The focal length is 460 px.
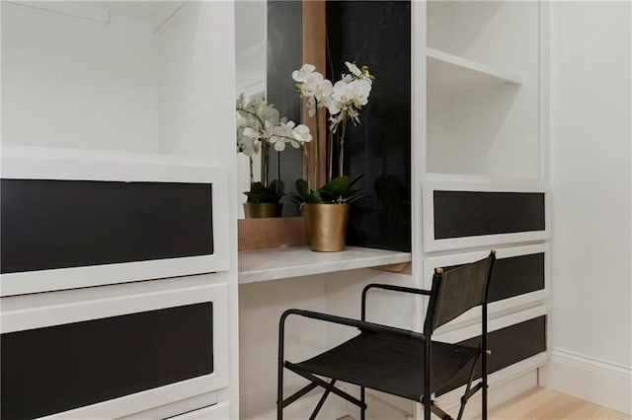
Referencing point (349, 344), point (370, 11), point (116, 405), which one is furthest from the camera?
point (370, 11)

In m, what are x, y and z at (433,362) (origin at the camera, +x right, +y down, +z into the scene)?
(0.32, 0.42, 1.25)

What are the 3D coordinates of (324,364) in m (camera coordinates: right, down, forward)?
(0.02, 0.42, 1.25)

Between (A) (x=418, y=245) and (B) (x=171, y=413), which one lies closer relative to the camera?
(B) (x=171, y=413)

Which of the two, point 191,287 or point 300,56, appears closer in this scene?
point 191,287

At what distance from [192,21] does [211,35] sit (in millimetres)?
117

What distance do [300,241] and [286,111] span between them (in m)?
0.49

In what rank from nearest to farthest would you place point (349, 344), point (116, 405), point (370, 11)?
point (116, 405) → point (349, 344) → point (370, 11)

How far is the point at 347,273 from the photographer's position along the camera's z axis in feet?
5.69

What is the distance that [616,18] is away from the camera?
1774mm

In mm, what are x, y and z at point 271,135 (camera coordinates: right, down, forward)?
(-159, -264, 1619)

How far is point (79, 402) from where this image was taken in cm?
91

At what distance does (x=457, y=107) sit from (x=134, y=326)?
1.84 metres

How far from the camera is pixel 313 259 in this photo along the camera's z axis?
1387mm

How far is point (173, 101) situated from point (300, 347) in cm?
103

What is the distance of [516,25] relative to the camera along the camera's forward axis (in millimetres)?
2010

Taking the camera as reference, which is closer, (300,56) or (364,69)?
(364,69)

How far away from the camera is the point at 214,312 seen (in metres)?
1.07

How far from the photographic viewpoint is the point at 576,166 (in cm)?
190

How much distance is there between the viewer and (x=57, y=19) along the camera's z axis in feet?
4.08

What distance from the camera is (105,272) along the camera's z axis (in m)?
0.91

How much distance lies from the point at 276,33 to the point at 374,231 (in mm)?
829

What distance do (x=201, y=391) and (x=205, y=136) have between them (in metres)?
0.61
